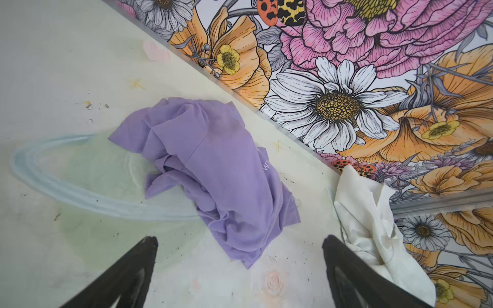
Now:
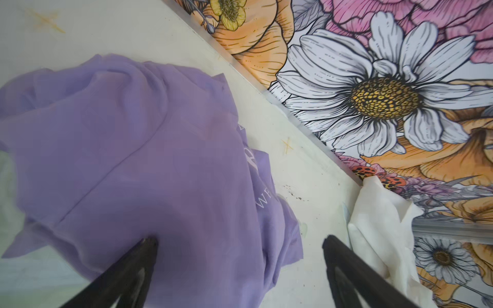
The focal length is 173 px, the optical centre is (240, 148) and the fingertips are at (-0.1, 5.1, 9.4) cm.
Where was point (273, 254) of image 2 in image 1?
[276, 200]
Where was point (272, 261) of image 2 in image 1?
[276, 208]
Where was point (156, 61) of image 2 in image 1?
[191, 98]
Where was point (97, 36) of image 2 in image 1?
[160, 88]
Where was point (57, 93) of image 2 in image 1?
[161, 117]
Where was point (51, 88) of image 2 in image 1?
[158, 115]
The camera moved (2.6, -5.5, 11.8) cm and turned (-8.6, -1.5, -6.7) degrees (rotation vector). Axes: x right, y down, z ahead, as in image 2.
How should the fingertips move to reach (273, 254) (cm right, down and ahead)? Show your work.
Match in image 1: (276, 200)
Lens distortion: small
Corrected for the turn = (276, 200) rotated by (8.6, 1.5, 6.7) degrees = (275, 177)
Shift in y = 177 - 254 = -77 px
Pixels from centre = 177 - 148 = 29 px
Depth = (focal length × move down - pixels from centre × move ahead) / shift = (173 × (-5.5) - 29 × 11.8) / (-77) = (-951.5 - 342.2) / (-77) = -1293.7 / (-77) = 16.8 cm
Right of the camera ≈ 3.2 cm
Down from the camera ≈ 9.6 cm
From the fingertips = (right, down, depth) - fingertips = (3.2, 9.6, 16.8) - (-0.1, 5.1, 9.4) = (3.3, 4.5, 7.4) cm
Is that point where the fingertips would close? no
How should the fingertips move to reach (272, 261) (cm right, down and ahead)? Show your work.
Match in image 1: (276, 208)
Lens distortion: small
Corrected for the turn = (276, 208) rotated by (8.6, 1.5, 6.7) degrees = (274, 184)
Shift in y = 184 - 261 = -77 px
Pixels from centre = 184 - 148 = 36 px
Depth = (focal length × move down - pixels from centre × move ahead) / shift = (173 × (-5.5) - 36 × 11.8) / (-77) = (-951.5 - 424.8) / (-77) = -1376.3 / (-77) = 17.9 cm
Right of the camera ≈ 3.3 cm
Down from the camera ≈ 10.9 cm
From the fingertips = (right, down, depth) - fingertips = (3.3, 10.9, 17.9) - (-0.1, 5.1, 9.4) = (3.4, 5.8, 8.5) cm
Is that point where the fingertips would close? no
